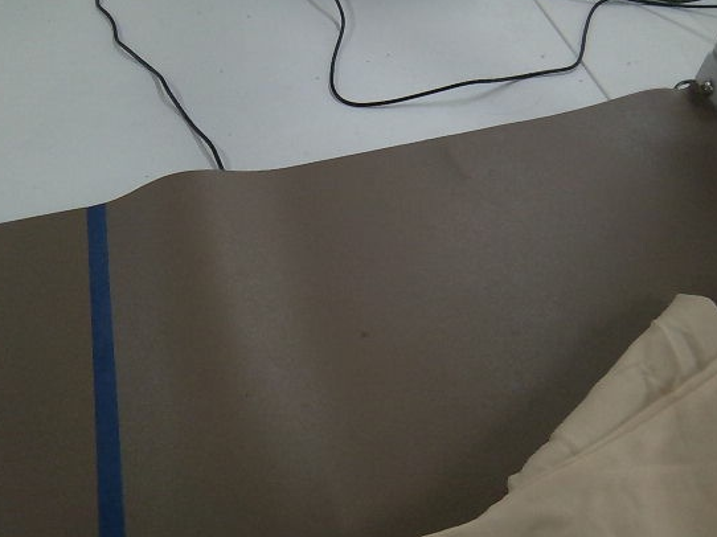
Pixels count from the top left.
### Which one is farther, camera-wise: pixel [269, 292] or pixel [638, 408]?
Pixel [269, 292] is more distant.

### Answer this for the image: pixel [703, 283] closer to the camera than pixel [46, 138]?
Yes

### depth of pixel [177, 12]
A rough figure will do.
Depth: 62cm.

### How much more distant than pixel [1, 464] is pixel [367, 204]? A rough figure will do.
About 8cm further away.

